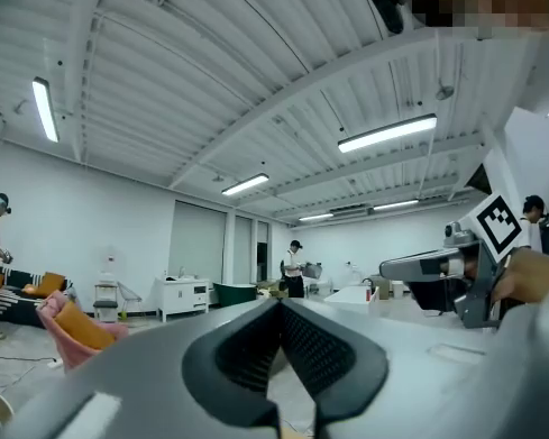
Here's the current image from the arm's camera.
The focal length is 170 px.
Question: Let me check the distance from the spot at (405, 182) to the spot at (302, 95). In m, please. Roughly is fine. Digits only.
Answer: 3.6

Question: delta depth the spot at (405, 182) vs the spot at (302, 95)? In m, please. Roughly is fine. Digits only.
Answer: 2.1

Question: which of the spot at (154, 290) and the spot at (346, 204) does the camera see from farther away
Answer: spot at (346, 204)

Question: So which is further, the spot at (318, 155) or the spot at (154, 179)?
Answer: spot at (154, 179)

Question: How far off is the spot at (404, 90) from whoever took this picture? In m, please. Roughly is fine. Digits only.
Answer: 1.3

